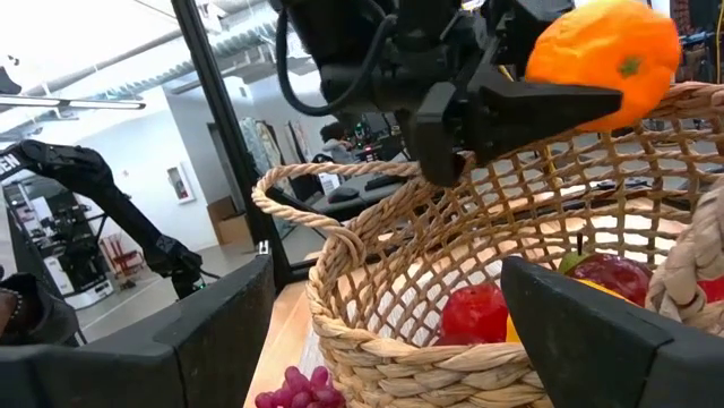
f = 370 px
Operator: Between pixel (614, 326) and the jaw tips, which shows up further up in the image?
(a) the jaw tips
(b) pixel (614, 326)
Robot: a
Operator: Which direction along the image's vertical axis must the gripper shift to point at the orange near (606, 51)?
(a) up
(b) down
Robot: a
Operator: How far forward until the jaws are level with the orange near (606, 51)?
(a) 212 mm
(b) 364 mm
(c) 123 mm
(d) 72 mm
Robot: c
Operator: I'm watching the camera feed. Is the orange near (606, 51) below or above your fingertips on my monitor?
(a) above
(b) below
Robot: a
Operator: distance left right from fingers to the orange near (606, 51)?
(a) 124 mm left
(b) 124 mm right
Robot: b
